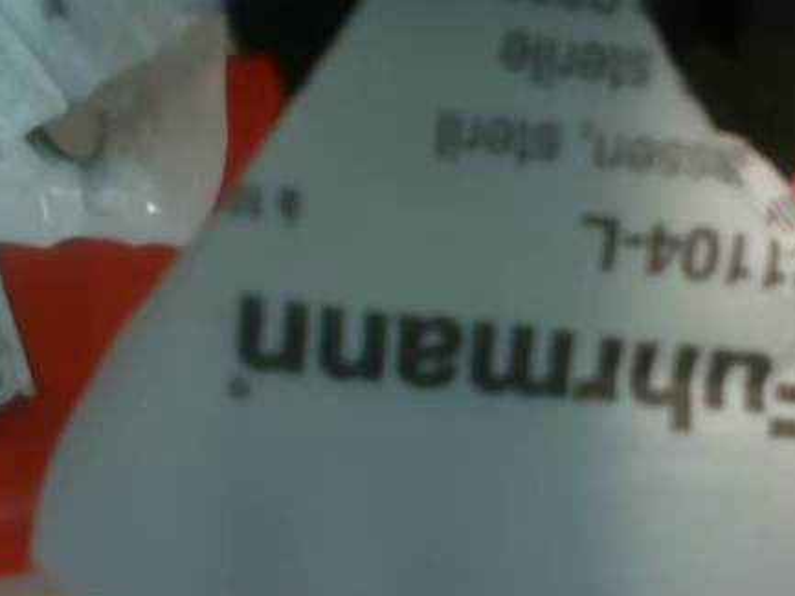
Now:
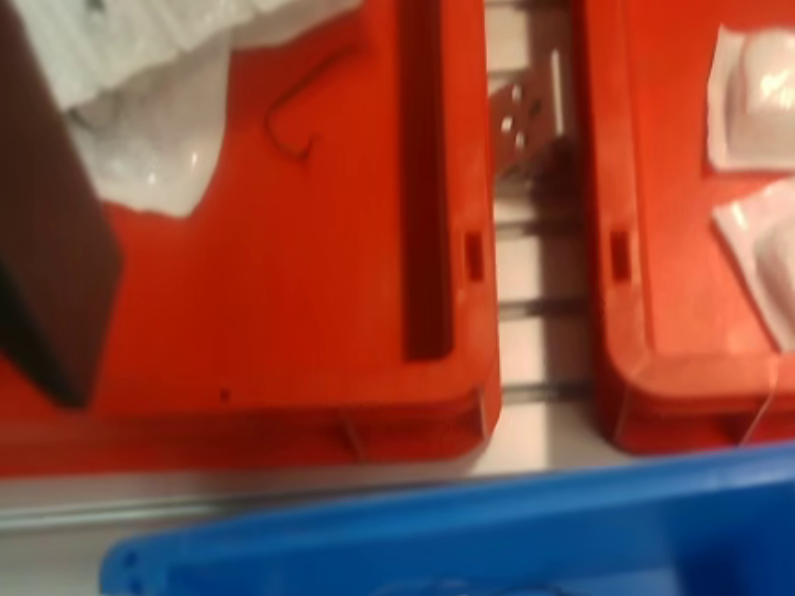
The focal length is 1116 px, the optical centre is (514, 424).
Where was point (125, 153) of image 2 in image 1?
[116, 181]
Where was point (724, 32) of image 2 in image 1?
out of view
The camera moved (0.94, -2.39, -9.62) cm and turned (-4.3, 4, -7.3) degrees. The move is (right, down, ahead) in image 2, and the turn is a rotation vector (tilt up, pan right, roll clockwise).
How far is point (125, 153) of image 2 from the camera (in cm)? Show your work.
Same point in image 1: (116, 181)
Lens distortion: small
With the camera's turn undone = (116, 181) rotated by (4.3, -4, 7.3) degrees = (58, 27)
Disparity in y = 27 - 153 = -126 px
Pixels from centre = 27 - 424 = -397 px
Depth = (focal length * move down - pixels from centre * move ahead) / disparity = (1116 * (-2.39) - (-397) * (-9.62)) / (-126) = (-2667.24 - 3819.14) / (-126) = -6486.38 / (-126) = 51.5 cm
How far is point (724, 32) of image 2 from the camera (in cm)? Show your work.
Same point in image 1: out of view, so can't triangulate
Depth: about 53.1 cm
